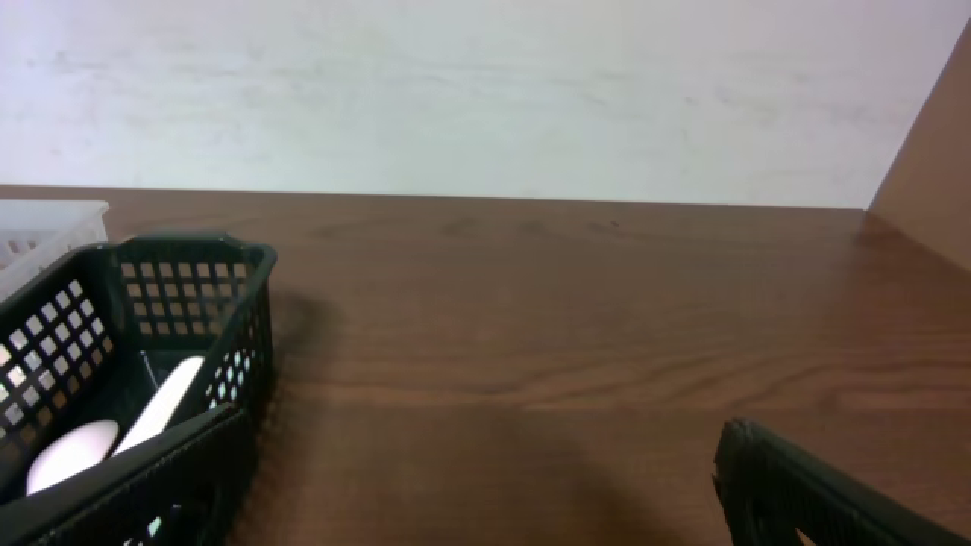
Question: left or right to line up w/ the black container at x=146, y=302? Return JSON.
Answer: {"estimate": "left"}

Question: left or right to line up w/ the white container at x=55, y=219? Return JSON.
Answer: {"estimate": "left"}

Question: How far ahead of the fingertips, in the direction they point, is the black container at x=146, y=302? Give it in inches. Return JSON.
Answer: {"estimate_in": 8.9}

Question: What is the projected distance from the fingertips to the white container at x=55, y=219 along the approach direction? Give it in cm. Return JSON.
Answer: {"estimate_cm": 26.6}

